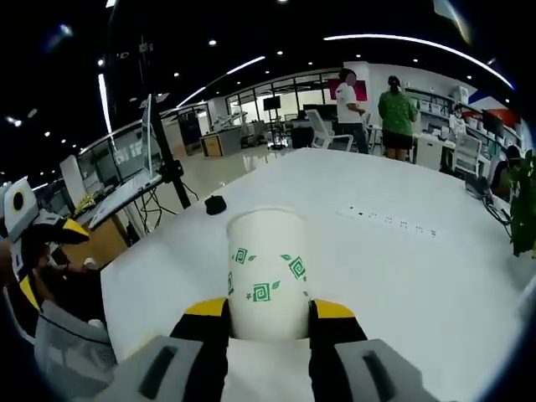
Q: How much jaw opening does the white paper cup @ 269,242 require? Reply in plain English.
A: 1.9 in
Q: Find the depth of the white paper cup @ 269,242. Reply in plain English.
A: It's 4.1 in away.
